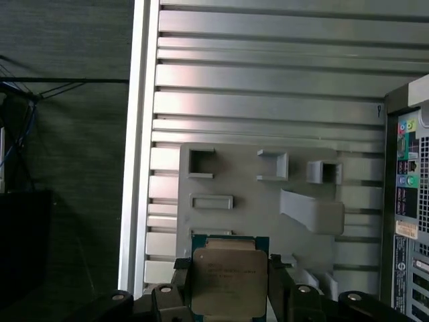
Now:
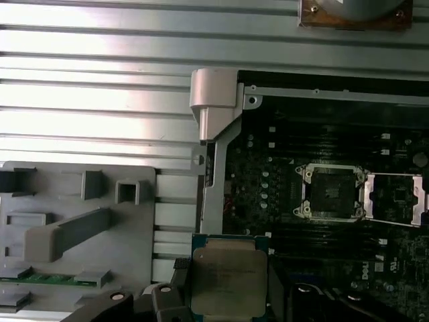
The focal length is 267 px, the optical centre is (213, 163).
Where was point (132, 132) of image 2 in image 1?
[311, 114]
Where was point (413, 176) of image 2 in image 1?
out of view
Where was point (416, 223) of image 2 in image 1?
out of view
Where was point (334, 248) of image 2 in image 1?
out of view
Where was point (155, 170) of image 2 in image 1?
[336, 153]
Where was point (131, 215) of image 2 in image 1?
[314, 198]
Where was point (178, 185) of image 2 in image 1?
[358, 168]
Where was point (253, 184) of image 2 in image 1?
out of view
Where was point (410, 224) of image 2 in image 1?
out of view
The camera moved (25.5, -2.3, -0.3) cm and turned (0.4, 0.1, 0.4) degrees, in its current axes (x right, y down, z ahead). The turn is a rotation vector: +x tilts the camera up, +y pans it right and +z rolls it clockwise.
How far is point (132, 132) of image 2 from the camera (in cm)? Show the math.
In image 1: (311, 114)
Lens distortion: small
With the camera's turn undone = (311, 114) rotated by (-0.4, -0.1, -0.4) degrees = (310, 115)
Disparity in x = 310 - 132 = 178 px
Pixels from centre = 310 - 213 = 97 px
Depth = (focal length * move right - pixels from centre * move ahead) / disparity = (267 * 25.5 - 97 * (-0.3)) / 178 = (6808.5 - (-29.1)) / 178 = 6837.6 / 178 = 38.4 cm
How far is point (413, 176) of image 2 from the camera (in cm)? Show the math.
In image 1: out of view, so can't triangulate
Estimated depth ~ 30.7 cm
